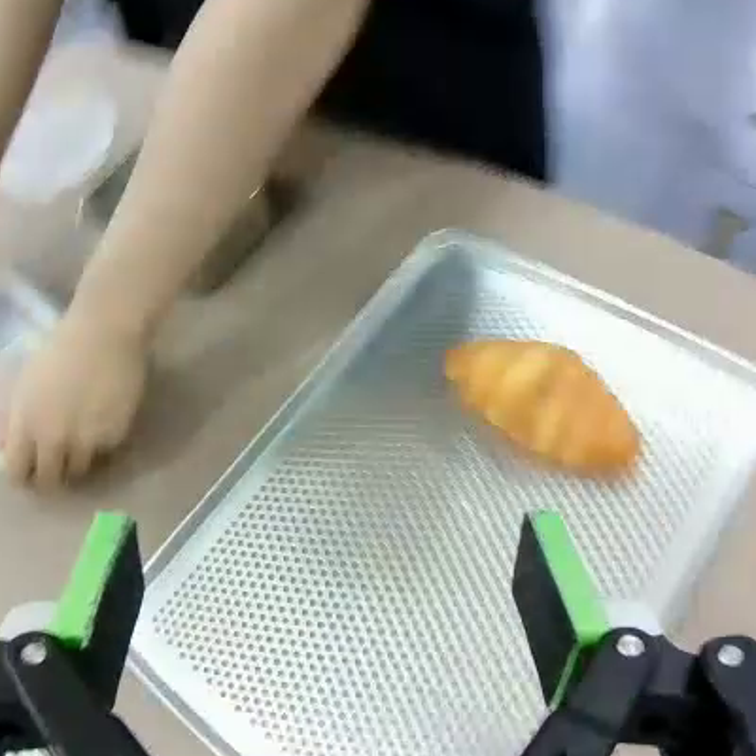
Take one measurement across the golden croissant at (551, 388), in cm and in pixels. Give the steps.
Actual size ≈ 6.6 cm
Opposite edges: (521, 444), (572, 351)
Apparent size = √((572 − 521)² + (444 − 351)²) = 106 px
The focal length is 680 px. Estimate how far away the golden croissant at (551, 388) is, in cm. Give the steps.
Distance from the camera = focal length × actual size ÷ apparent size = 680 × 6.6 ÷ 106 = 42.3 cm
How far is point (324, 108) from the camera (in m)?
0.71
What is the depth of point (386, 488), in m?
0.45
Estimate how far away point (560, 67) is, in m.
1.97
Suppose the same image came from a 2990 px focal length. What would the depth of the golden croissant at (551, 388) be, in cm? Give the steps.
Distance from the camera = focal length × actual size ÷ apparent size = 2990 × 6.6 ÷ 106 = 186.2 cm
